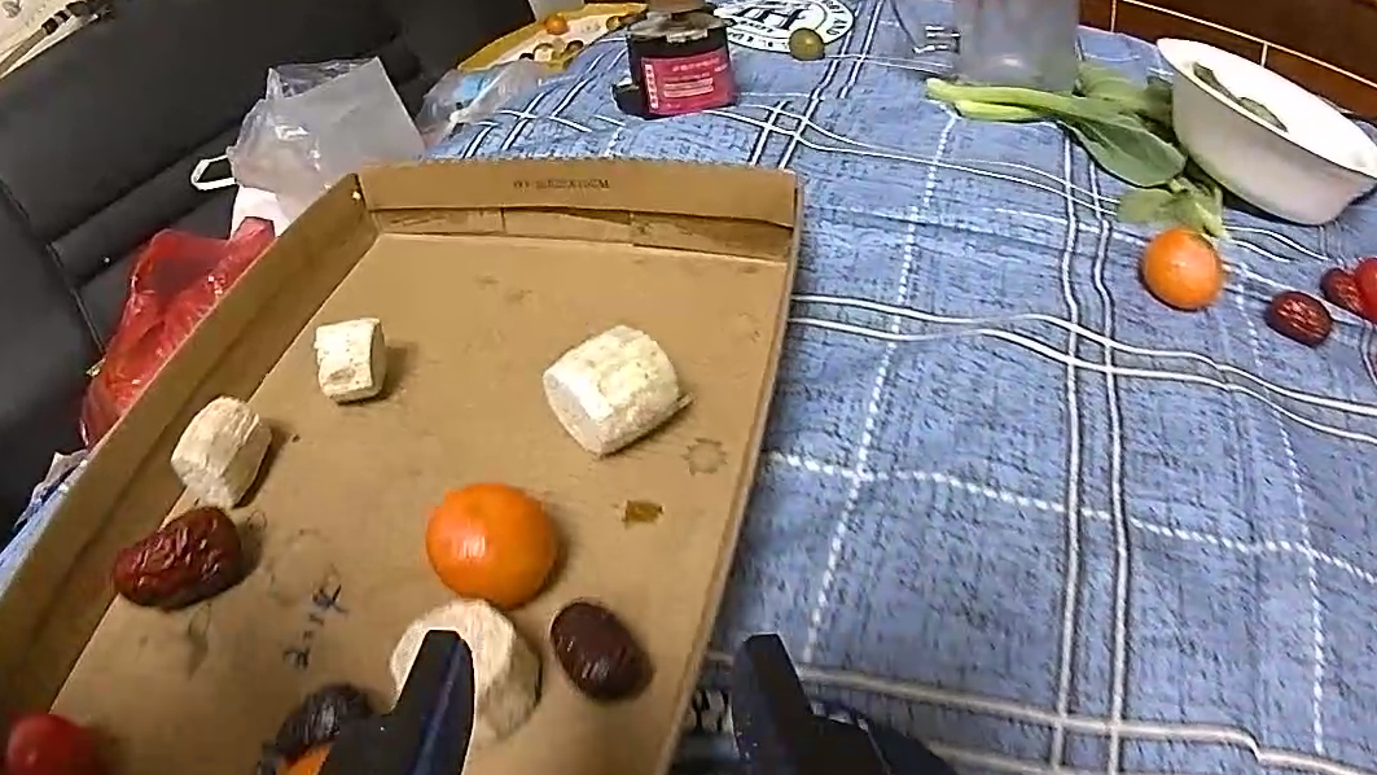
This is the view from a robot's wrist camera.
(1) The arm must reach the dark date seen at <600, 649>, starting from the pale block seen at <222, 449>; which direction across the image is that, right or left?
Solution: right
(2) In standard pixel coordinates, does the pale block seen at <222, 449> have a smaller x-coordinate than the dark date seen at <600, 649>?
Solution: yes
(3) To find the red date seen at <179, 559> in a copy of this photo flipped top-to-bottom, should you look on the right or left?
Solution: left
